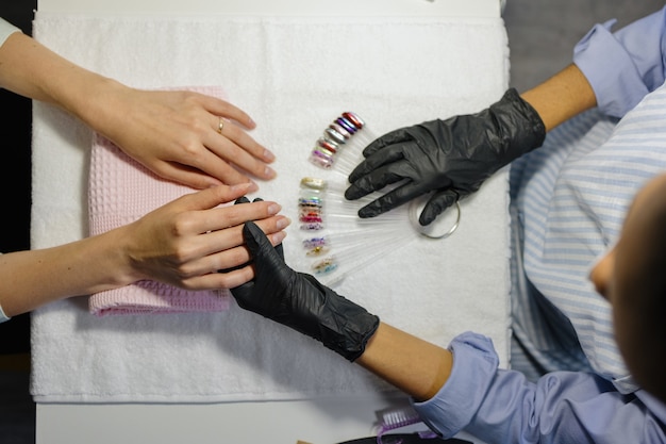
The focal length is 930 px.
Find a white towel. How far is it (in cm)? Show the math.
Location: (287, 125)
Opposite edges: (32, 332), (504, 67)
Span in the image = sqrt((504 - 32)**2 + (332 - 67)**2) = 541 px
Actual span ~ 53.1 cm
Distance from the camera = focal length * actual span / span in the image = 930 * 53.1 / 541 = 91.3 cm
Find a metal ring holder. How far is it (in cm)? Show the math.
Location: (435, 224)
Opposite edges: (410, 219), (459, 225)
Span in the image = sqrt((459 - 410)**2 + (225 - 219)**2) = 49 px
Actual span ~ 4.8 cm
Distance from the camera = focal length * actual span / span in the image = 930 * 4.8 / 49 = 91.1 cm
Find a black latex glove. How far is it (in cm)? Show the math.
Location: (445, 157)
Opposite edges: (345, 195), (540, 120)
Span in the image = sqrt((540 - 345)**2 + (195 - 120)**2) = 209 px
Actual span ~ 20.5 cm
Distance from the camera = focal length * actual span / span in the image = 930 * 20.5 / 209 = 91.2 cm
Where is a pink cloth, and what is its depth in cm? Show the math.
Location: (127, 207)
Opposite edges: (110, 141), (159, 311)
Span in the image = sqrt((159 - 110)**2 + (311 - 141)**2) = 177 px
Actual span ~ 16.7 cm
Distance from the camera = focal length * actual span / span in the image = 930 * 16.7 / 177 = 87.7 cm
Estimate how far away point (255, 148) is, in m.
0.895
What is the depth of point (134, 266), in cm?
86.0
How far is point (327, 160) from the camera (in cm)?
91.0
